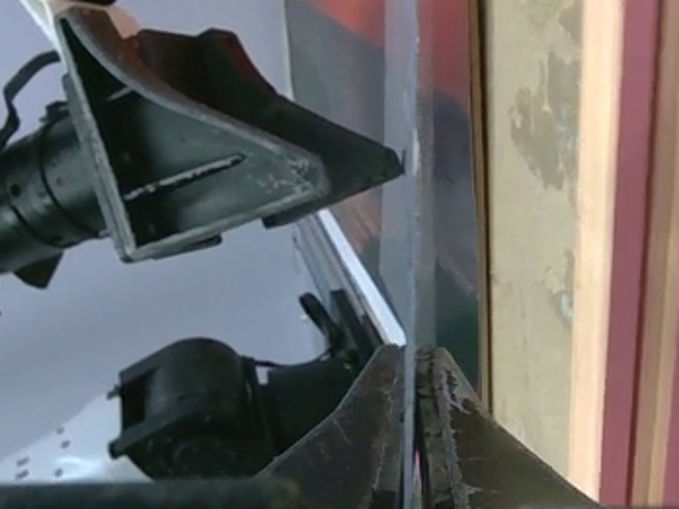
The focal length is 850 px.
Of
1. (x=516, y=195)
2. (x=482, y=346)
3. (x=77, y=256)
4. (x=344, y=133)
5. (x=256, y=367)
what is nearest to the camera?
(x=516, y=195)

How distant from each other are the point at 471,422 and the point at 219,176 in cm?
24.5

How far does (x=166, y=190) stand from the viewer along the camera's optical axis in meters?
0.344

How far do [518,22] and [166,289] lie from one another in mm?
626

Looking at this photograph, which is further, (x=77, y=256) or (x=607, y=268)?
(x=77, y=256)

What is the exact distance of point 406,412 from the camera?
10.8 centimetres

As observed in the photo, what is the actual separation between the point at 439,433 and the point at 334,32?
1.327 feet

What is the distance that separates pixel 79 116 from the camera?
347 mm

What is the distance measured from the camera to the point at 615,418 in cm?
18.2

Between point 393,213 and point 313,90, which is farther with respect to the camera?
point 313,90

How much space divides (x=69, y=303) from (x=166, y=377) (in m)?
0.323

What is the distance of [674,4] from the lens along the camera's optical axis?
0.148m

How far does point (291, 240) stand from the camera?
82.8cm

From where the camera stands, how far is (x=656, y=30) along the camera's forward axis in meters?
0.149

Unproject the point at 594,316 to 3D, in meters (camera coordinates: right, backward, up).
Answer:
(0.055, -0.178, -0.013)

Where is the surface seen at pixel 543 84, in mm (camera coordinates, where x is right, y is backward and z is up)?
(57, -229, 47)

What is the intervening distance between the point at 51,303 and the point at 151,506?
80.9cm

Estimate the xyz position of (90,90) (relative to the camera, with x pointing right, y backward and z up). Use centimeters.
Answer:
(-9.6, -34.0, 6.4)

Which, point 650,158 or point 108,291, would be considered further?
point 108,291

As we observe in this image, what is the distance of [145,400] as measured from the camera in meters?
0.518

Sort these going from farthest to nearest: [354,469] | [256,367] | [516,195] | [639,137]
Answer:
[256,367]
[516,195]
[639,137]
[354,469]

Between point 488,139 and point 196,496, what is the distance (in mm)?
253

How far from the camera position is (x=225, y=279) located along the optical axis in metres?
0.830
